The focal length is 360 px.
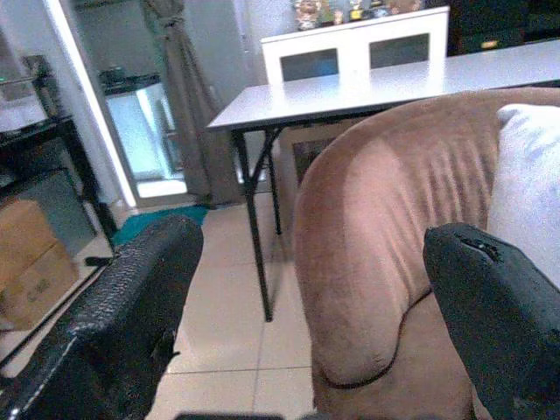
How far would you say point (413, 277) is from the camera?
649 millimetres

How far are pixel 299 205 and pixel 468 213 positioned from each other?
0.34 m

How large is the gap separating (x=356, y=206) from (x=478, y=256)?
0.50 m

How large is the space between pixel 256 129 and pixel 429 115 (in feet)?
1.40

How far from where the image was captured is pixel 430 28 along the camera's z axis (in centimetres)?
130.5

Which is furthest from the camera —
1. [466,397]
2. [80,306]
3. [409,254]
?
[409,254]

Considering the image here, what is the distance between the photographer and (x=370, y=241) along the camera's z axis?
555 mm

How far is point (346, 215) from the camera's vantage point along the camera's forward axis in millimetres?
552

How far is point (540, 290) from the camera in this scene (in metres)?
0.07

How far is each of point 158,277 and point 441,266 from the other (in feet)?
0.23

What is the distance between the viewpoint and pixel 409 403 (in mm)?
524

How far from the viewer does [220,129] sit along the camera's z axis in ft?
2.98

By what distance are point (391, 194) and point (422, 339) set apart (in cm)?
25.9

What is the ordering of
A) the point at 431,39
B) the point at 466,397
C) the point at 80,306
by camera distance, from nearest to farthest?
the point at 80,306, the point at 466,397, the point at 431,39

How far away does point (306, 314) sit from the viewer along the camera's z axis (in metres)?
0.52

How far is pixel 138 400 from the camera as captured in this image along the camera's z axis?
69mm

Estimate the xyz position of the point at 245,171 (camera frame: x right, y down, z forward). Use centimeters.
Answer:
(-11.1, -10.0, 98.5)

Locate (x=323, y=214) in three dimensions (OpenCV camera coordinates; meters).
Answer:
(0.058, 0.010, 0.561)

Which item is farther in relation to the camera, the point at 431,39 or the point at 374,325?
the point at 431,39

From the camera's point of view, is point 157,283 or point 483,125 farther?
point 483,125

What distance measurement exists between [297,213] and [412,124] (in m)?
0.31

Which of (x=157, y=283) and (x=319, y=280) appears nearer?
(x=157, y=283)

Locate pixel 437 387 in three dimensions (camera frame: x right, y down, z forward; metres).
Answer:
(0.225, 0.267, 0.535)
